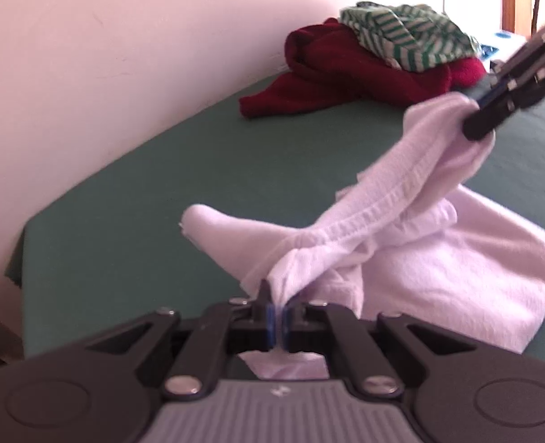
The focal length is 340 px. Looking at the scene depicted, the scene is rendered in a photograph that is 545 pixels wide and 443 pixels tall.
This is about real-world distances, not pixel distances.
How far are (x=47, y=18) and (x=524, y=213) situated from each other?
26.05 inches

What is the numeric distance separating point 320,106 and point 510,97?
1.085 feet

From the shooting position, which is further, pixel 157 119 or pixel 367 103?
pixel 157 119

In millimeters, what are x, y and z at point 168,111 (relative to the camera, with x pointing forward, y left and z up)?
(547, 185, 191)

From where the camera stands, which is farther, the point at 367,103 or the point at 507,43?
the point at 507,43

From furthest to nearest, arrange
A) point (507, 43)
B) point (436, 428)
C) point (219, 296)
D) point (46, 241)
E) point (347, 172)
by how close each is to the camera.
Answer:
point (507, 43), point (46, 241), point (347, 172), point (219, 296), point (436, 428)

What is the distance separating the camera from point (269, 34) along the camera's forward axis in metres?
0.559

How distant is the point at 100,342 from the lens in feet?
0.239

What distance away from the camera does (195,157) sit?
1.490 feet

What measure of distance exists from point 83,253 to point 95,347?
361 mm

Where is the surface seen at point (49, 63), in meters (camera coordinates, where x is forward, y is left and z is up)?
(0.389, 0.350, 0.238)

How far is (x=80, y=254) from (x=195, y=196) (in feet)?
0.557

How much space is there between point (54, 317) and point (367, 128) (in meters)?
0.446

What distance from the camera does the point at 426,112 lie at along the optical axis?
7.25 inches

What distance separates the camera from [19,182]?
1.476 feet

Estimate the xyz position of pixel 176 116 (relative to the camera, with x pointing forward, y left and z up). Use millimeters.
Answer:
(558, 173, 186)

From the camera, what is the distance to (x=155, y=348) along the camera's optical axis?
0.241 feet

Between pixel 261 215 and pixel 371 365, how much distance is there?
27.9cm

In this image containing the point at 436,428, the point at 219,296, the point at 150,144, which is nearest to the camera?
the point at 436,428

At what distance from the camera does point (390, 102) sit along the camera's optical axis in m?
0.414

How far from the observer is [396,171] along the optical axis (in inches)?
6.96

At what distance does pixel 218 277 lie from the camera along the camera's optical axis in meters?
0.299
